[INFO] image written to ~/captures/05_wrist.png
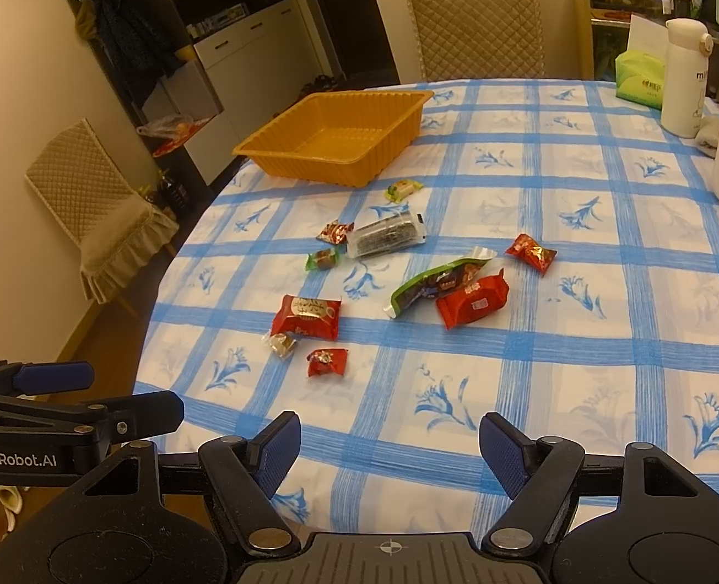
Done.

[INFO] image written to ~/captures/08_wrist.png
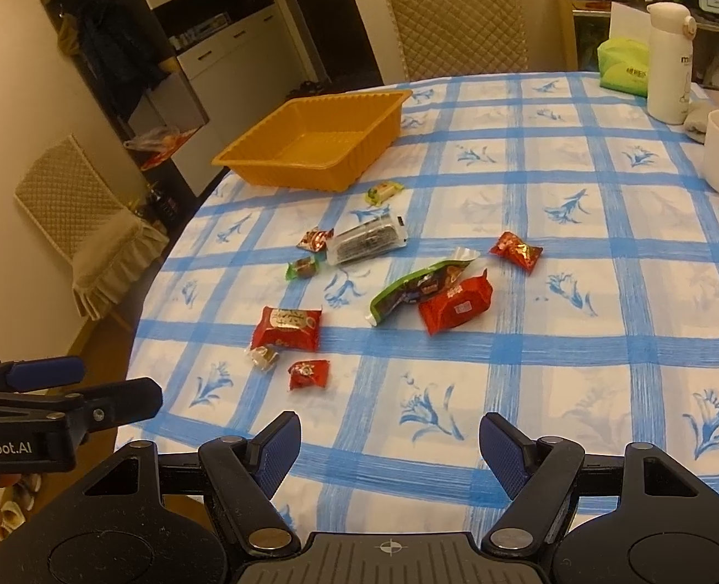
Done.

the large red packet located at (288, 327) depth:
369 millimetres
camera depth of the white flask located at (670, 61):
374 millimetres
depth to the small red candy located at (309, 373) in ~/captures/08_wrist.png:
345 millimetres
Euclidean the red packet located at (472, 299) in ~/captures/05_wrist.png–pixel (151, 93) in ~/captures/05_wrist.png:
2576 millimetres
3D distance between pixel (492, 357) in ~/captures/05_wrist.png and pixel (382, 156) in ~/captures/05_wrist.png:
338 millimetres
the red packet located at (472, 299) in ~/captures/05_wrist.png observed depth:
338 millimetres
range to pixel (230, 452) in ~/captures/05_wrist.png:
86 millimetres
